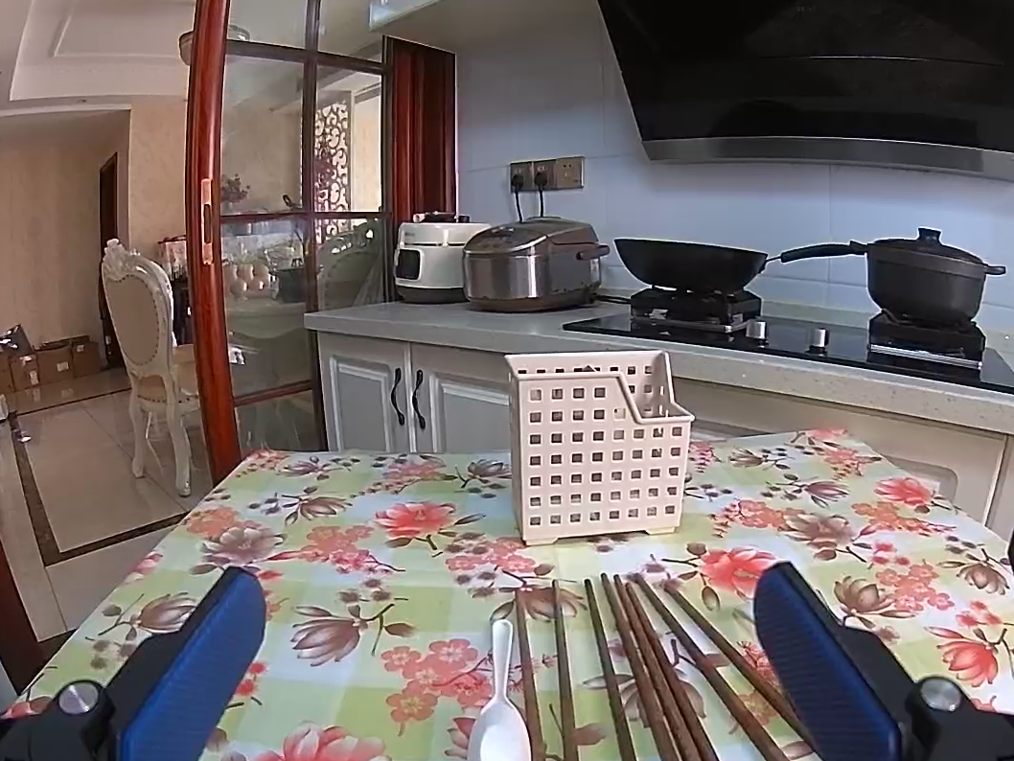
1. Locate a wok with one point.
[691, 260]
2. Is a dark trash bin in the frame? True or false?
false
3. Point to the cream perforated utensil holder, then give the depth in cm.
[595, 451], 46.8cm
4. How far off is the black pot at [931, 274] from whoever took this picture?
Estimated at 74.5cm.
